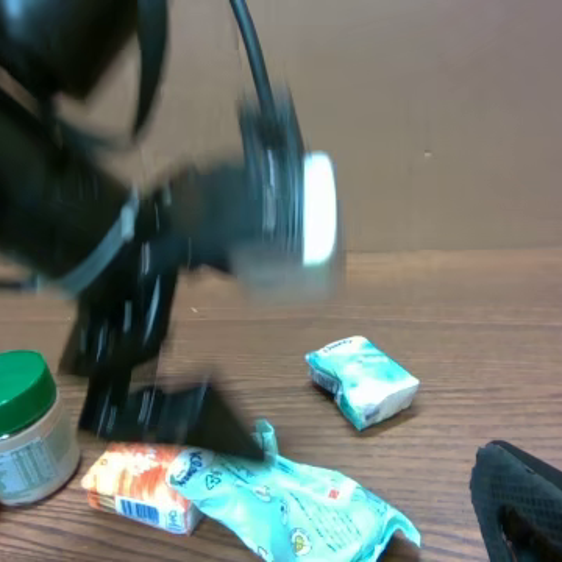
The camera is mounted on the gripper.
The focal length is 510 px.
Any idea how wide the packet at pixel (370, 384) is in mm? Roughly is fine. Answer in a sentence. The packet at pixel (370, 384) is roughly 69 millimeters across.
